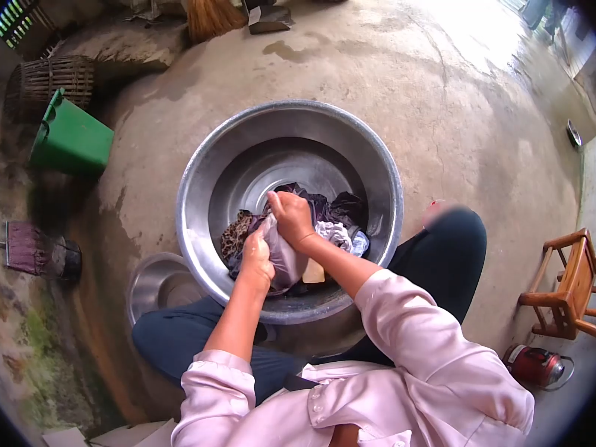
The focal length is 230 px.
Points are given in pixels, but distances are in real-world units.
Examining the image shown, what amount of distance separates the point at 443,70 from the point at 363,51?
459mm

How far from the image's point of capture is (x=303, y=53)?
0.948 m

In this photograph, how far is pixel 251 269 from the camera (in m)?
0.386

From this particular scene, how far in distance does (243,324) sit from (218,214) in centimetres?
51.9

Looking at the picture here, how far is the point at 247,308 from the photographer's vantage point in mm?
360

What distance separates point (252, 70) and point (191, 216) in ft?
2.600

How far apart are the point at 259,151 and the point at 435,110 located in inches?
31.16

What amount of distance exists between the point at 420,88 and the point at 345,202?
70.8cm

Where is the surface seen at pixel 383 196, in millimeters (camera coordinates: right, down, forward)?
(262, -81, 665)

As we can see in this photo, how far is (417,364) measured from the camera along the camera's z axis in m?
0.211

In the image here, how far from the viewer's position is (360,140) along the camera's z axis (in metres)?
0.620

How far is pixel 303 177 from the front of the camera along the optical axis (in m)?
0.775

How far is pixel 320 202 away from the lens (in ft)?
2.346

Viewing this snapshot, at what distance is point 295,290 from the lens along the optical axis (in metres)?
0.648

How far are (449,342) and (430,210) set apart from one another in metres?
0.579

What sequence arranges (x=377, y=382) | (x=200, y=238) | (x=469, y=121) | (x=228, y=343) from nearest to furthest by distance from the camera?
1. (x=377, y=382)
2. (x=228, y=343)
3. (x=200, y=238)
4. (x=469, y=121)

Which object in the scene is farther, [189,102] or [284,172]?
[189,102]

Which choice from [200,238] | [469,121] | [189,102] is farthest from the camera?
[189,102]

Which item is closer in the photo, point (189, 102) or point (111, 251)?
point (111, 251)

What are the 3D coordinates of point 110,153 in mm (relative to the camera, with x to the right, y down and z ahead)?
(-1123, -402, 984)

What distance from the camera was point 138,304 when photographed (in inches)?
27.81

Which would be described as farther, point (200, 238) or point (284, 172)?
point (284, 172)

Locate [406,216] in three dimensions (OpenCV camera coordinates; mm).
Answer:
(375, -21, 732)
